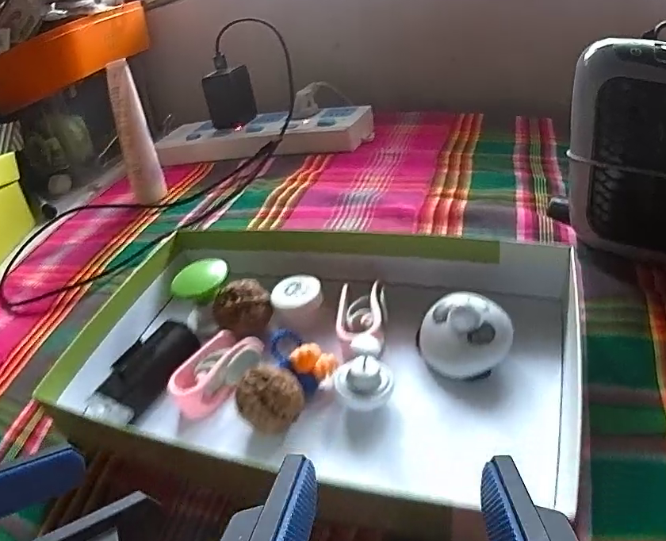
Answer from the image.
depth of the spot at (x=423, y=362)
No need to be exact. The camera is 22 centimeters from the spot at (x=423, y=362).
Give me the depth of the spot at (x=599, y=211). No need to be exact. It's 25 centimeters away.
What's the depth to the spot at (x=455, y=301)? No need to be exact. 22 centimeters from the camera.
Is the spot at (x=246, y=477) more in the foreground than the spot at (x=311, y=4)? Yes
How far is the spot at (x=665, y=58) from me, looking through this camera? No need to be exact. Depth: 19 centimeters.
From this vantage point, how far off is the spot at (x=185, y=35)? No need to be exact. 62 centimeters from the camera.
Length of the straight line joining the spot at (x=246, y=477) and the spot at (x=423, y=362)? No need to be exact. approx 10 centimeters
